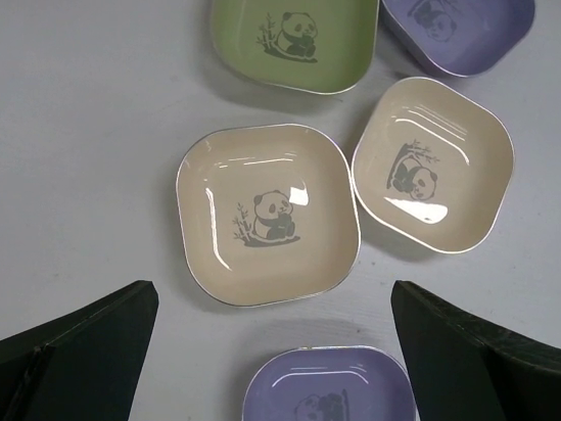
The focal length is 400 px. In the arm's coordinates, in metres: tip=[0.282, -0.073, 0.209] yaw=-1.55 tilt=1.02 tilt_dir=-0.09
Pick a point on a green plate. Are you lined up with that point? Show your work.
Green plate: at (309, 43)
Spot straight below the gripper: (241, 293)
Error right in the picture ~ 0.062 m
Error up in the picture ~ 0.231 m
Picture right, in the arm's axes = (cos(yaw), sin(yaw)) = (cos(-1.55), sin(-1.55)) = (0.021, -1.000)
Picture up, in the arm's axes = (-sin(yaw), cos(yaw)) = (1.000, 0.021)
Move = error right * picture right + error up * picture up = 0.062 * (0.021, -1.000) + 0.231 * (1.000, 0.021) = (0.232, -0.057) m
New position = tip + move = (0.282, -0.073) + (0.232, -0.057) = (0.514, -0.130) m
Distance to move = sqrt(0.232**2 + (-0.057)**2) = 0.239 m
Lined up (within 0.02 m)? 0.239 >= 0.02, so no
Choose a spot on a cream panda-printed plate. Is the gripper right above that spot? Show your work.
Cream panda-printed plate: at (268, 212)
Spot straight below the gripper: (241, 293)
Error right in the picture ~ 0.023 m
Error up in the picture ~ 0.071 m
Picture right, in the arm's axes = (cos(yaw), sin(yaw)) = (cos(-1.55), sin(-1.55)) = (0.021, -1.000)
Picture up, in the arm's axes = (-sin(yaw), cos(yaw)) = (1.000, 0.021)
Move = error right * picture right + error up * picture up = 0.023 * (0.021, -1.000) + 0.071 * (1.000, 0.021) = (0.071, -0.022) m
New position = tip + move = (0.282, -0.073) + (0.071, -0.022) = (0.353, -0.095) m
Distance to move = sqrt(0.071**2 + (-0.022)**2) = 0.074 m
Lined up (within 0.02 m)? 0.074 >= 0.02, so no
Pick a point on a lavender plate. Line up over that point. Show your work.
Lavender plate: at (459, 35)
Spot straight below the gripper: (241, 293)
Error right in the picture ~ 0.218 m
Error up in the picture ~ 0.258 m
Picture right, in the arm's axes = (cos(yaw), sin(yaw)) = (cos(-1.55), sin(-1.55)) = (0.021, -1.000)
Picture up, in the arm's axes = (-sin(yaw), cos(yaw)) = (1.000, 0.021)
Move = error right * picture right + error up * picture up = 0.218 * (0.021, -1.000) + 0.258 * (1.000, 0.021) = (0.263, -0.213) m
New position = tip + move = (0.282, -0.073) + (0.263, -0.213) = (0.545, -0.286) m
Distance to move = sqrt(0.263**2 + (-0.213)**2) = 0.338 m
Lined up before moving (within 0.02 m)? 0.338 >= 0.02, so no
